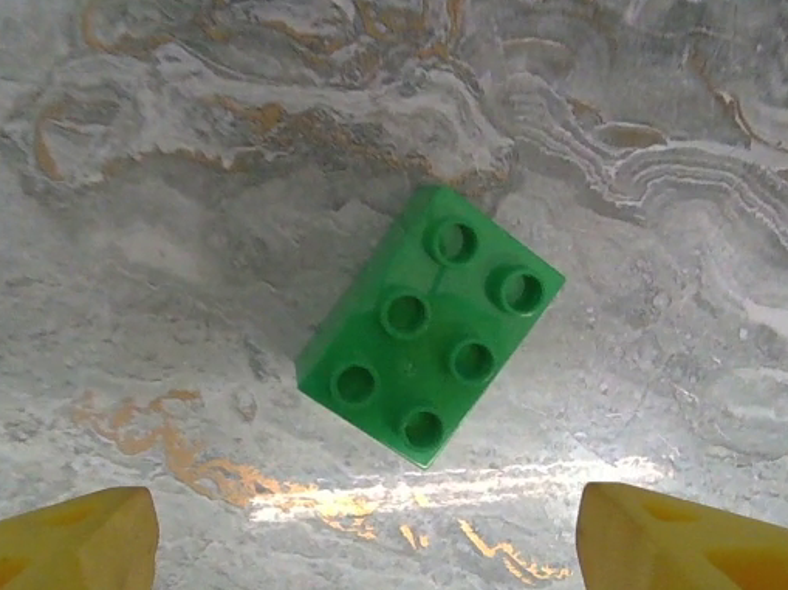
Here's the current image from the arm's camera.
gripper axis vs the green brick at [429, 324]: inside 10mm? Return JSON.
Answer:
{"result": false}
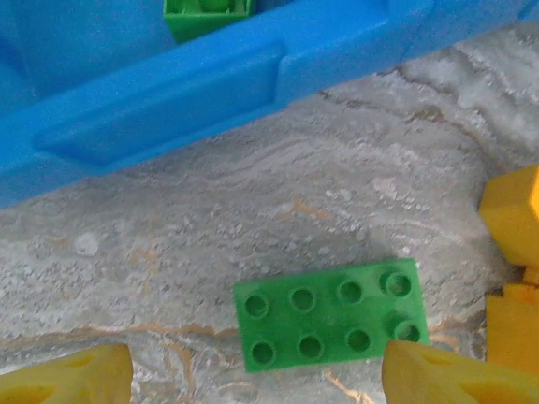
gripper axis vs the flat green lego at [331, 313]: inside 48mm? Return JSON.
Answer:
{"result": true}
